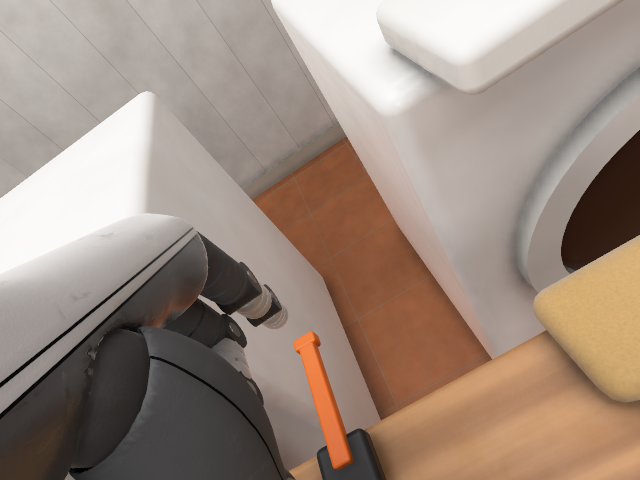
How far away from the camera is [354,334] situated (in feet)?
4.129

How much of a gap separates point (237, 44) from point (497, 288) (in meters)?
1.390

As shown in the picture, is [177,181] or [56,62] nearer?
[177,181]

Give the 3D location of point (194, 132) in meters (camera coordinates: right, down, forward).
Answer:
(-0.550, -0.471, 1.740)

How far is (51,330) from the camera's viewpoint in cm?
8.2

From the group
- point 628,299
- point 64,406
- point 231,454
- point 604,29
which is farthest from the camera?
point 604,29

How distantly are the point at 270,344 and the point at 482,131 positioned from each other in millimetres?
465

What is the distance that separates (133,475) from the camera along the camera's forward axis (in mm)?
89

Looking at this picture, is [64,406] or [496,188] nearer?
[64,406]

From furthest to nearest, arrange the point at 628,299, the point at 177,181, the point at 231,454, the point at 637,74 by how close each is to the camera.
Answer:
the point at 177,181
the point at 637,74
the point at 628,299
the point at 231,454

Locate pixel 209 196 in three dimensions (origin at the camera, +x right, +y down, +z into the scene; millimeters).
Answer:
(-232, -91, 834)

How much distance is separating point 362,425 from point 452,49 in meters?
0.798

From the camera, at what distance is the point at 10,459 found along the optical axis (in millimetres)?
65

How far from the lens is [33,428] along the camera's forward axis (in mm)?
69

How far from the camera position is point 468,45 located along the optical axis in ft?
0.972

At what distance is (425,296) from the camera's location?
1.216m

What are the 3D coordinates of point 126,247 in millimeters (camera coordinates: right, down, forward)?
(-58, 2, 118)

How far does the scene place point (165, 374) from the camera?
94 millimetres

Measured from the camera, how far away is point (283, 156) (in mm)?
1935

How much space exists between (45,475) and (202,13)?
1698 mm

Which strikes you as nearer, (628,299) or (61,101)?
(628,299)

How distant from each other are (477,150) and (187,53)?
1423mm
